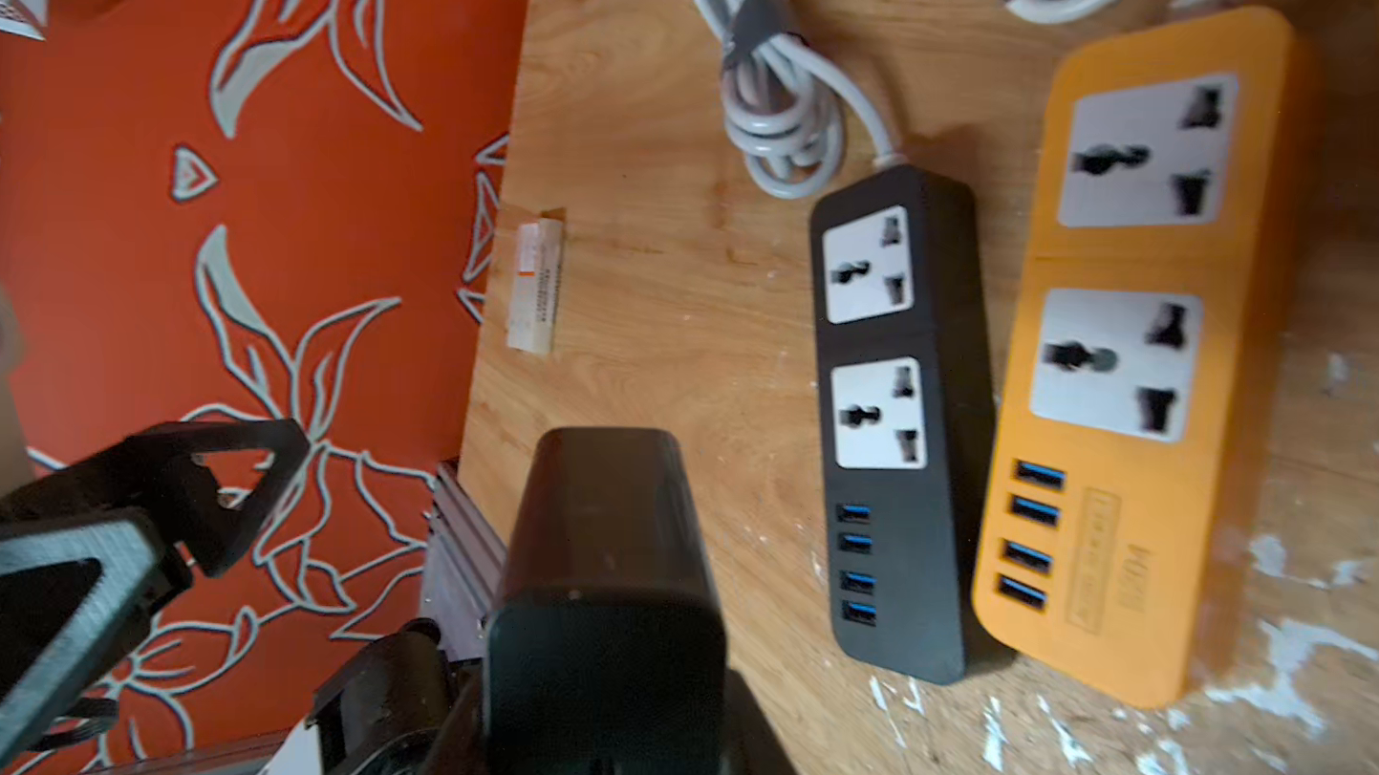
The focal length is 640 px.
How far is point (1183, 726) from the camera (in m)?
0.17
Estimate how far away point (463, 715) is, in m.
0.09
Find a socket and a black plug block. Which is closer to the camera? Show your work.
Socket: at (893, 418), depth ≈ 21.8 cm
Black plug block: at (606, 576), depth ≈ 7.2 cm
Compare the depths: 7.2 < 21.8
Closer to the camera: black plug block
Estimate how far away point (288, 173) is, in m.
0.58
